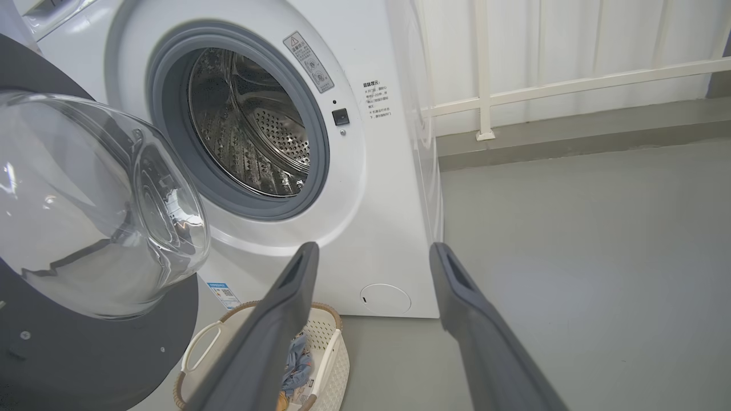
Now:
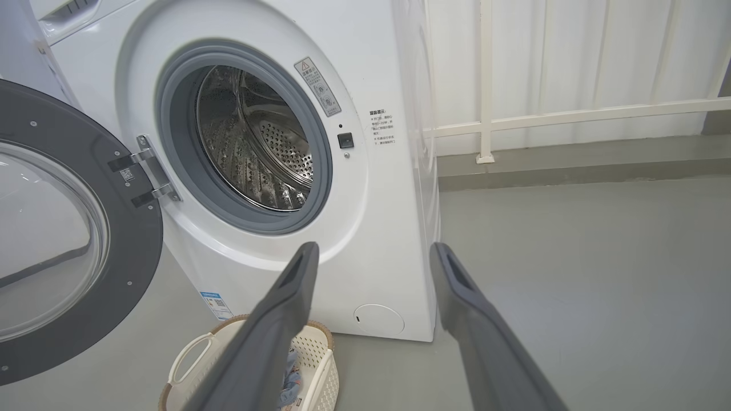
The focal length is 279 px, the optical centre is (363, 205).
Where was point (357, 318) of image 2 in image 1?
[364, 299]
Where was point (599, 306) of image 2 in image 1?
[607, 275]
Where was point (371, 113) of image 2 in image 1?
[365, 85]
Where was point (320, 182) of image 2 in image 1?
[317, 162]
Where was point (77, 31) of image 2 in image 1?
[63, 23]
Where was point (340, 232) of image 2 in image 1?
[342, 212]
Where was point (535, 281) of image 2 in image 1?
[541, 253]
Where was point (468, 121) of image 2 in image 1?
[466, 98]
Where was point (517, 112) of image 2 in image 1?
[516, 86]
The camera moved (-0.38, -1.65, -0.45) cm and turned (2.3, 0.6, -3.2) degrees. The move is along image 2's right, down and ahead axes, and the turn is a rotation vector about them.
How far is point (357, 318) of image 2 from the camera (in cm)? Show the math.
Same point in image 1: (364, 299)
Lens distortion: small
Without the rotation = (364, 299) rotated by (-2.3, -0.6, 3.2) degrees = (355, 311)
Shift in y = 311 - 318 = -7 px, too small to triangulate
Depth ≈ 56.6 cm
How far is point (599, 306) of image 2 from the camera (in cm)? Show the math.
Same point in image 1: (607, 275)
Lens distortion: too large to triangulate
Depth ≈ 56.8 cm
